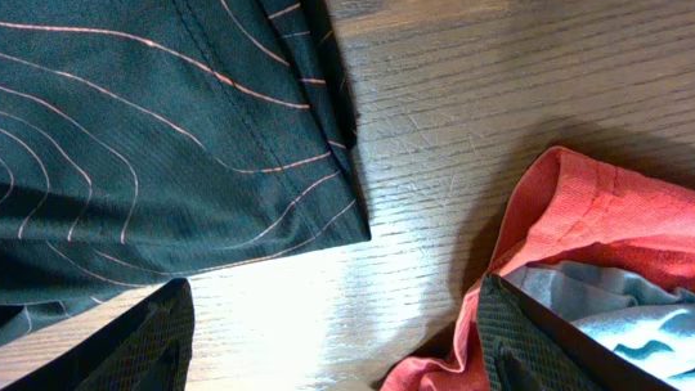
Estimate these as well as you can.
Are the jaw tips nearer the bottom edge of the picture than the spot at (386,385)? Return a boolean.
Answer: False
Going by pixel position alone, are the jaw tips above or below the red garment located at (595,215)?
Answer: Below
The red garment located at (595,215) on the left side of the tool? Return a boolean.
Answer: False
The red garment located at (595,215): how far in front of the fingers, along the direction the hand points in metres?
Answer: 0.043 m
